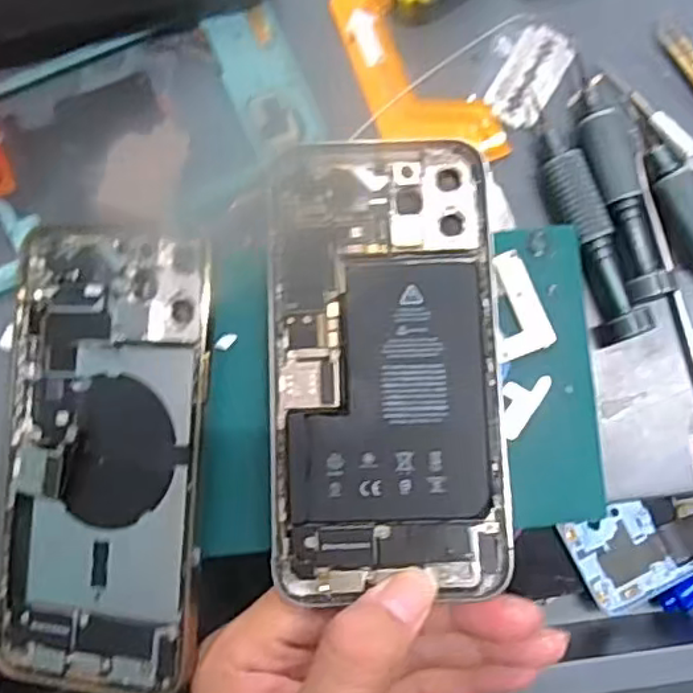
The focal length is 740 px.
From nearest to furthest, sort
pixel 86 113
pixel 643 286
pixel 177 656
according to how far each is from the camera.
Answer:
1. pixel 177 656
2. pixel 643 286
3. pixel 86 113

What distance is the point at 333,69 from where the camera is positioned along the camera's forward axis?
0.967 feet

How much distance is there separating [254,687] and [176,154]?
0.194 m

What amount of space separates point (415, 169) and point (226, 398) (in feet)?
0.353

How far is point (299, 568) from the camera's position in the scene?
0.243 metres

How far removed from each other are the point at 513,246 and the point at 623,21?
11.0 cm

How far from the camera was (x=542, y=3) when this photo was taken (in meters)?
0.298

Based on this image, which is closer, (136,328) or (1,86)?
(136,328)

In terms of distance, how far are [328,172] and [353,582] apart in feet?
0.476

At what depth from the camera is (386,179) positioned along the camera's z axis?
10.68 inches

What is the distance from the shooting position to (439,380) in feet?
0.815

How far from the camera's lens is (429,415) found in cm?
24.6

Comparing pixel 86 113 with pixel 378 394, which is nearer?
pixel 378 394

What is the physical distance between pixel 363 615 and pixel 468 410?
7.5 cm

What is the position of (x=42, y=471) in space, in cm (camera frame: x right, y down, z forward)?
(-10.7, 4.5, 26.6)

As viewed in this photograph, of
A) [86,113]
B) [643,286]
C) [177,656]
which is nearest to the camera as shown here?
[177,656]

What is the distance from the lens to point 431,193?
27.0cm

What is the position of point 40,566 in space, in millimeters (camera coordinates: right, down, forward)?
(-108, 79, 265)

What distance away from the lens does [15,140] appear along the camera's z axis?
29.1 cm

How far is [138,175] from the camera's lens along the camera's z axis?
0.287 meters

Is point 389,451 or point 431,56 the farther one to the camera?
point 431,56

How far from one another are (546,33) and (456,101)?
1.79 inches

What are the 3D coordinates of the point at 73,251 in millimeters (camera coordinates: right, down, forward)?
(-98, -34, 275)
